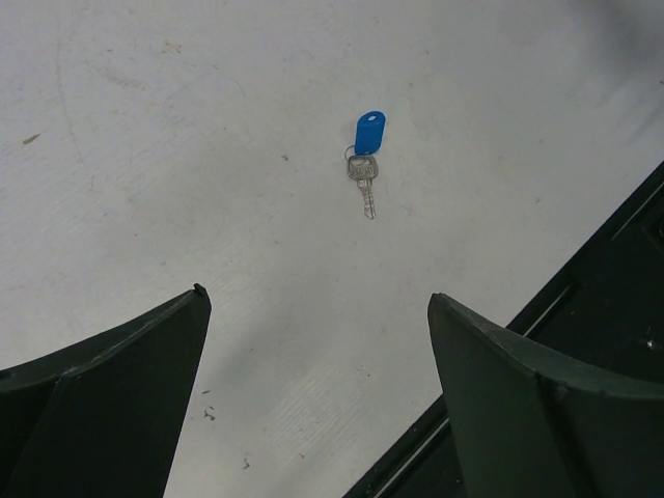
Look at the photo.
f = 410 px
Q1. Which side of the fingers is the small silver key @ x=363, y=185 on, and how far over?
A1. right: 3.0 cm

Q2. Work out how far left or right the black rail @ x=612, y=271 is from the claw.
A2. right: 25.6 cm

Q3. Do I correct left or right to get aligned with the bright blue cap @ x=368, y=132?
A3. right

Q4. Depth estimate for the black rail @ x=612, y=271, please.
A4. 36.1 cm

